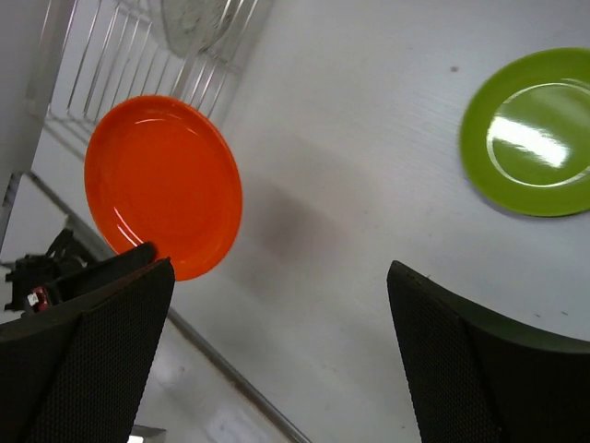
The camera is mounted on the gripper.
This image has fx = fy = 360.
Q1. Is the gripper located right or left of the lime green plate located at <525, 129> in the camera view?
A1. left

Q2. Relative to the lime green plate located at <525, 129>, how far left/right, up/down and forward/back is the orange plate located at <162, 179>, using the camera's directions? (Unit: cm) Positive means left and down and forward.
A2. [34.2, 5.4, -3.8]

